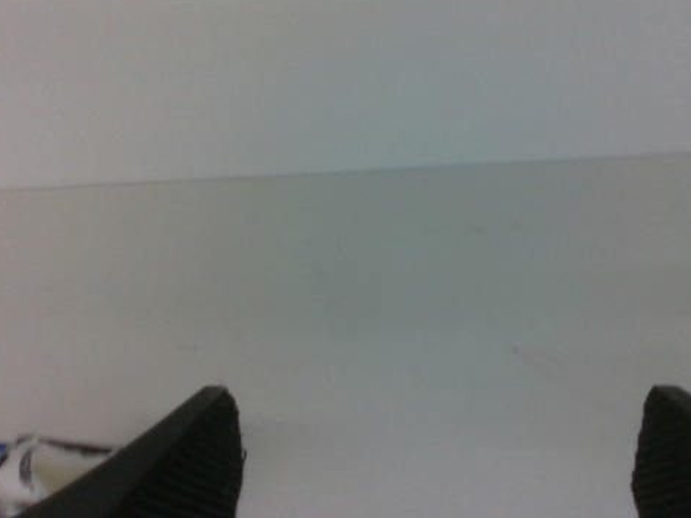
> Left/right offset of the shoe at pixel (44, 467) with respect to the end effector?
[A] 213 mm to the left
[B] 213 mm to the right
[A] 213 mm to the left
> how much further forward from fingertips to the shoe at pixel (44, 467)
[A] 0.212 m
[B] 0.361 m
[A] 0.212 m
